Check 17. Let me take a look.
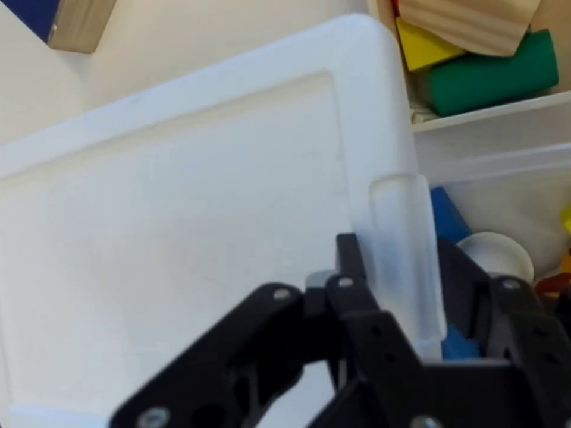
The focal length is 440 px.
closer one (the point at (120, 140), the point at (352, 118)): the point at (352, 118)
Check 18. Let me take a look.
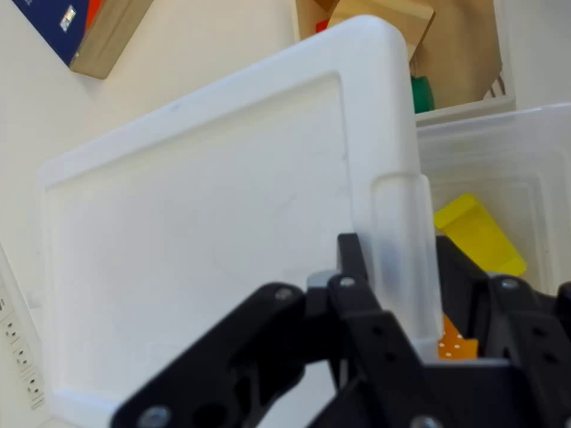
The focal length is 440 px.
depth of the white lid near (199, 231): 231 millimeters
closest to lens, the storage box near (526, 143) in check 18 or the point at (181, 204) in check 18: the point at (181, 204) in check 18
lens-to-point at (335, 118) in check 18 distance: 178 millimeters
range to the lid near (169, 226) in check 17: 212 millimeters
